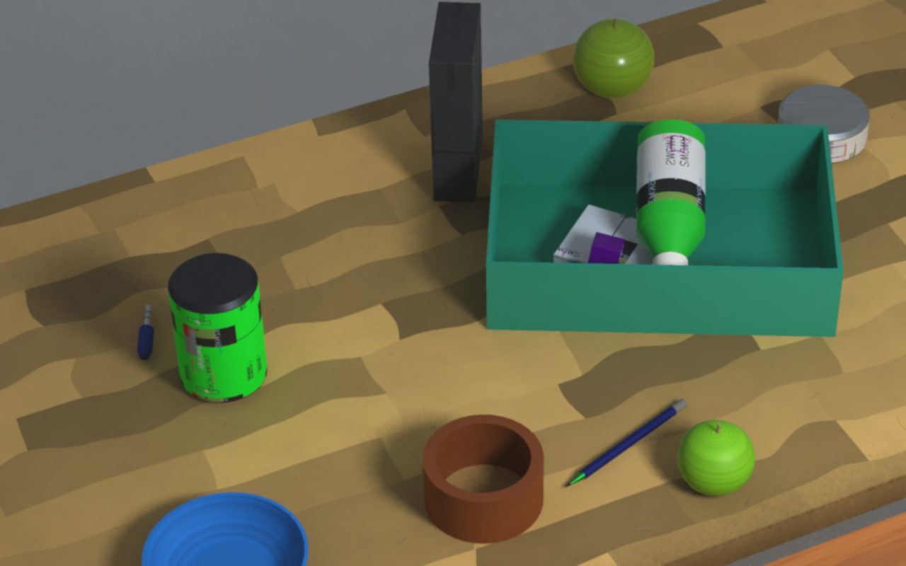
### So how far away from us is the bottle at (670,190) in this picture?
1.99m, roughly.

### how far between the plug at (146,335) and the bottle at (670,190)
Straight line: 0.47m.

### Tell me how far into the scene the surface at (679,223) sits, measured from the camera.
Maybe 1.98m.

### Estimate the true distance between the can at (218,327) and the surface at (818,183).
It comes to 0.59m.

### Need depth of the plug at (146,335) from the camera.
1.99m from the camera.

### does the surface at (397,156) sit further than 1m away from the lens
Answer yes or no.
Yes.

